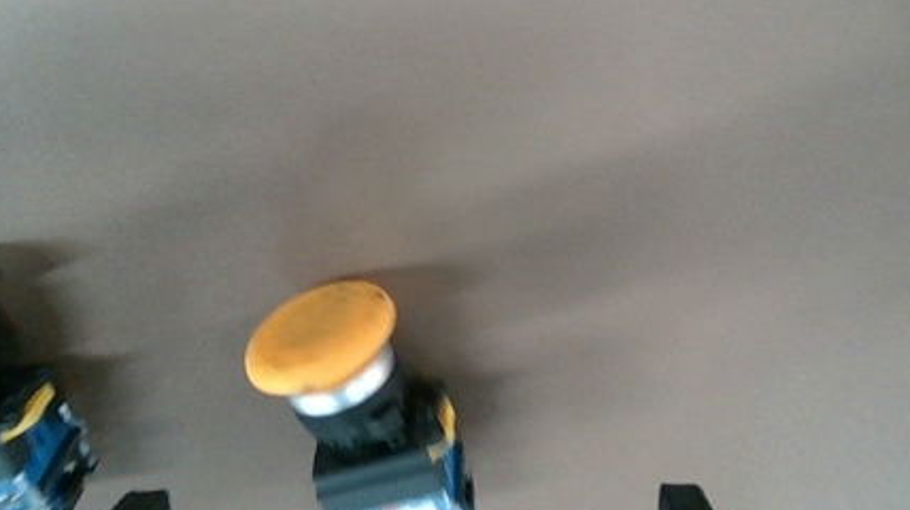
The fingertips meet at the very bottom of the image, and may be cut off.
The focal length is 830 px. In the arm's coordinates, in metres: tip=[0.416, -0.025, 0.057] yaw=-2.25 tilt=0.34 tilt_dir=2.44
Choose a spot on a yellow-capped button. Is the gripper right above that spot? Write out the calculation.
Yellow-capped button: pixel (330, 332)
Where the gripper would land: (434, 324)
Offset right in the picture ≈ -0.024 m
Offset up in the picture ≈ 0.013 m
Picture right, in the arm's axes = (cos(yaw), sin(yaw)) = (cos(-2.25), sin(-2.25)) = (-0.628, -0.778)
Picture up, in the arm's axes = (-sin(yaw), cos(yaw)) = (0.778, -0.628)
Move = offset right × picture right + offset up × picture up = -0.024 × (-0.628, -0.778) + 0.013 × (0.778, -0.628) = (0.025, 0.011) m
New position = tip + move = (0.416, -0.025) + (0.025, 0.011) = (0.441, -0.014) m
Length of the move = √(0.025² + 0.011²) = 0.027 m
Lined up (within 0.02 m)? 0.027 ≥ 0.02, so no
